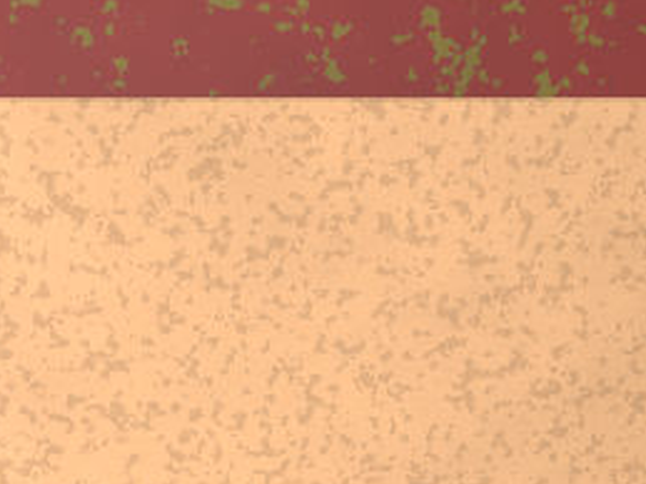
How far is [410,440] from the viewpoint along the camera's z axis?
20.9 cm

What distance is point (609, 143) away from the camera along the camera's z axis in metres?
0.212

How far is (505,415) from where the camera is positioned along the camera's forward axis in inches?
8.40

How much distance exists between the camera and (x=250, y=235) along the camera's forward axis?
19.9cm

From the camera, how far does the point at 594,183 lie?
0.697 ft

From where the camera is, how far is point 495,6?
0.287 metres

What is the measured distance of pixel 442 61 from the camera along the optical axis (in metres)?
0.285

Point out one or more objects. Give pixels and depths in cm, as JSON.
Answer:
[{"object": "box", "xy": [163, 432], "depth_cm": 19.8}]

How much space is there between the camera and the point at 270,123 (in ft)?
0.648
